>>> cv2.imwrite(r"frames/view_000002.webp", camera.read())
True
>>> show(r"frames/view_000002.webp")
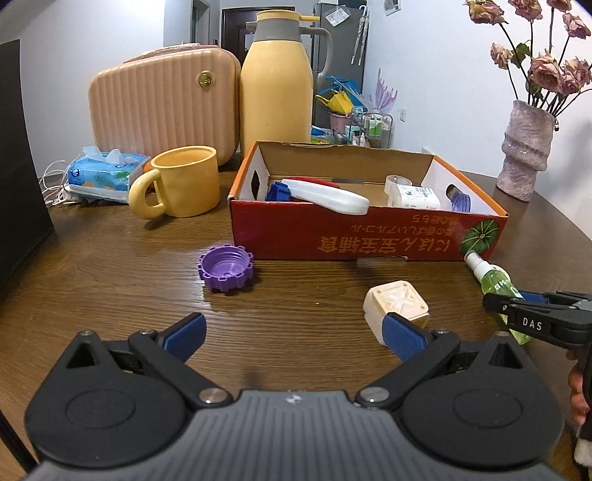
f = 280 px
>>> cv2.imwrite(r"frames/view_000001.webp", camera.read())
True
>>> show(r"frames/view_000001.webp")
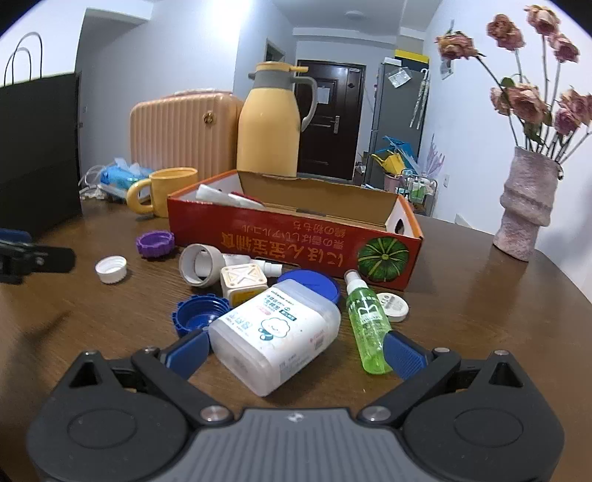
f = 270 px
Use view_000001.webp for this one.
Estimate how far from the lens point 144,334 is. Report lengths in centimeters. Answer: The distance from the camera to point 144,334 comes out to 21.8 centimeters.
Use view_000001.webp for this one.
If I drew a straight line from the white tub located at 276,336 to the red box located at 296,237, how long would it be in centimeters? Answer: Measured in 3D, the distance from the white tub located at 276,336 to the red box located at 296,237 is 16.1 centimeters.
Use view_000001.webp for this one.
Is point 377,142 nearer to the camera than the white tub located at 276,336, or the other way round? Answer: Comparing the white tub located at 276,336 with point 377,142, the nearer to the camera is the white tub located at 276,336.
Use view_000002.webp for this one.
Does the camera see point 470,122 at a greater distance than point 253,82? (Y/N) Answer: Y.
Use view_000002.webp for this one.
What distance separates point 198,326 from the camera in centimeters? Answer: The distance from the camera to point 198,326 is 12.3 centimeters.
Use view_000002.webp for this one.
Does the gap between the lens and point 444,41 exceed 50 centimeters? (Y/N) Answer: Y.
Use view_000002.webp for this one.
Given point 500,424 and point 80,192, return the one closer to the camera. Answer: From the camera's viewpoint, the closer of point 500,424 and point 80,192 is point 500,424.
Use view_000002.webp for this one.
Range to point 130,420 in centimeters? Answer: Point 130,420 has a depth from the camera of 4.4 centimeters.
